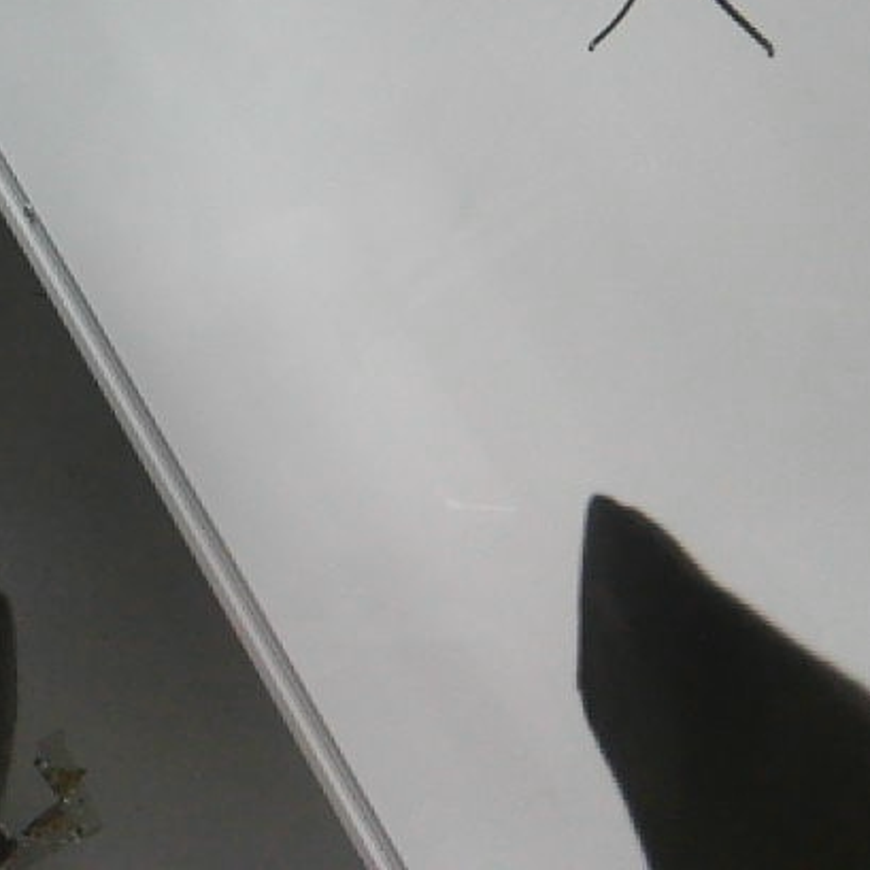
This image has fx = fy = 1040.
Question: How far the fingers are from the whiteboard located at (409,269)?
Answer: I estimate 9.5 inches.

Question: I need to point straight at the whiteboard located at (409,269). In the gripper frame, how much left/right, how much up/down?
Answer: It's 1.6 inches right and 1.2 inches down.

